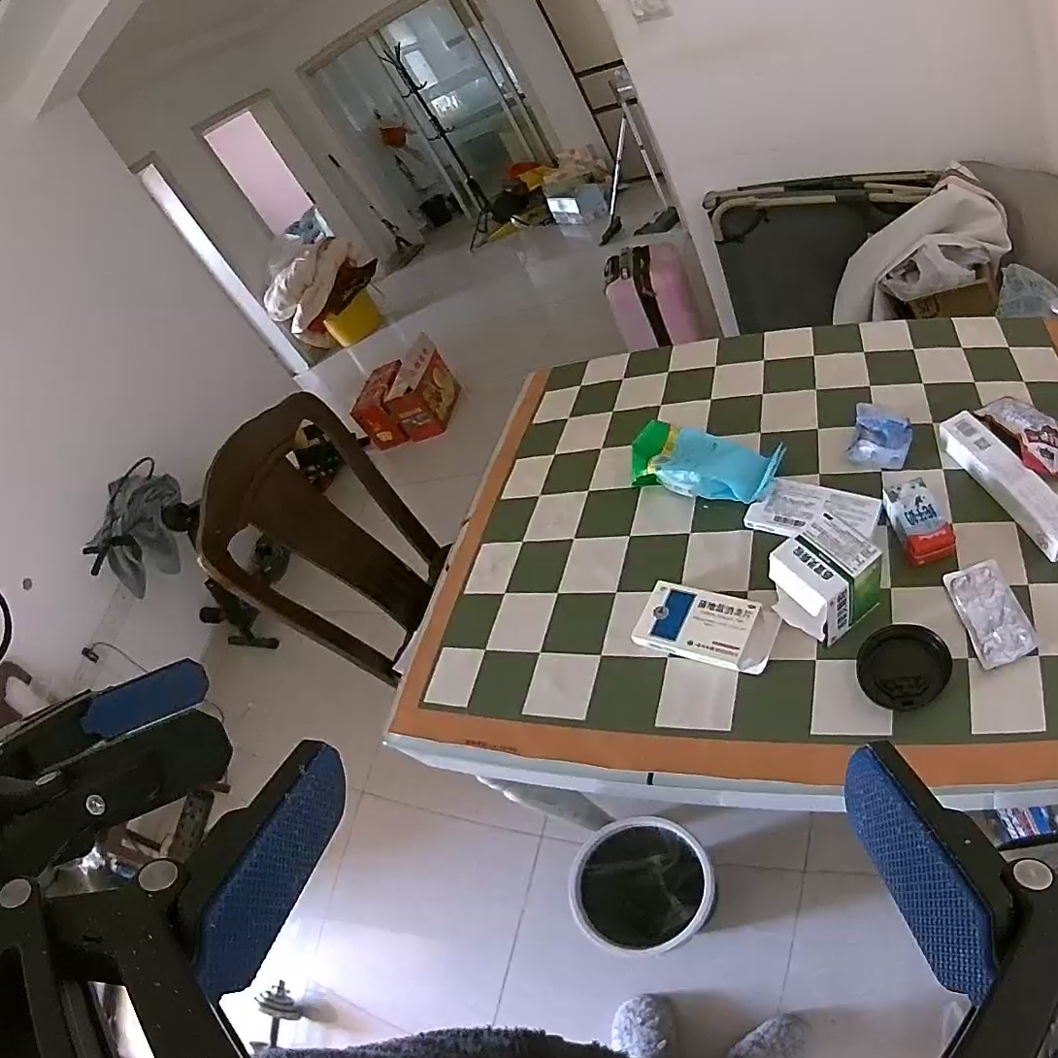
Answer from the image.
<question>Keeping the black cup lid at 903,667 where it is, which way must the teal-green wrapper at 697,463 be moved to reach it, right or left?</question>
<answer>right</answer>
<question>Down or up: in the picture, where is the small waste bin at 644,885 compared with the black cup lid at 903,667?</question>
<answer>down</answer>
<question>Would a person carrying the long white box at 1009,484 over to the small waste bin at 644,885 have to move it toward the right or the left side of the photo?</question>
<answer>left</answer>
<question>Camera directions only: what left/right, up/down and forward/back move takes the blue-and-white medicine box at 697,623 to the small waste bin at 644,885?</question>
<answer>left: 1.2 cm / down: 52.9 cm / forward: 41.2 cm</answer>
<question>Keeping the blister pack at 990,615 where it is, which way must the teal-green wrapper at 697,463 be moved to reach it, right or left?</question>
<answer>right</answer>
